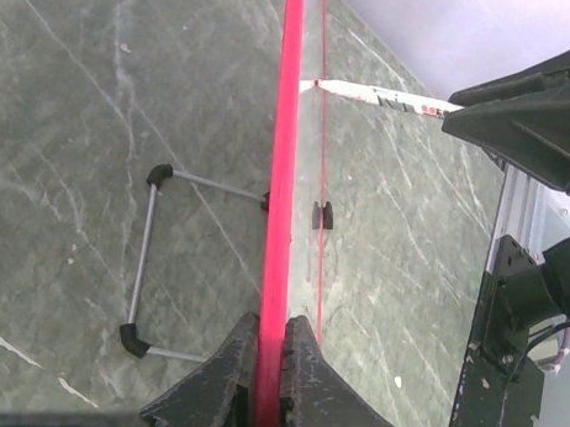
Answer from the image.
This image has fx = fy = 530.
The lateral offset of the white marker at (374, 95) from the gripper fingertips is 4.9 centimetres to the right.
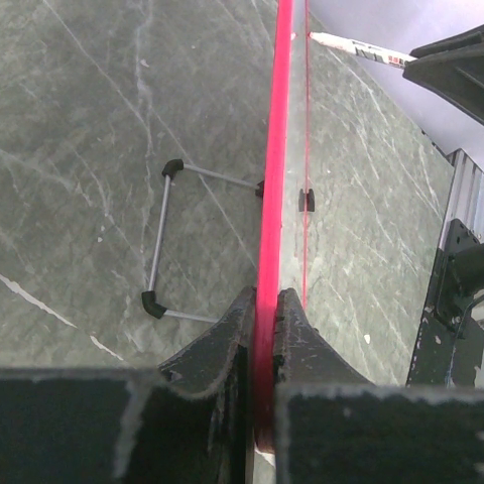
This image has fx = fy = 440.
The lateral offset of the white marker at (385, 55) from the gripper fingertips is 7.7 centimetres to the right.
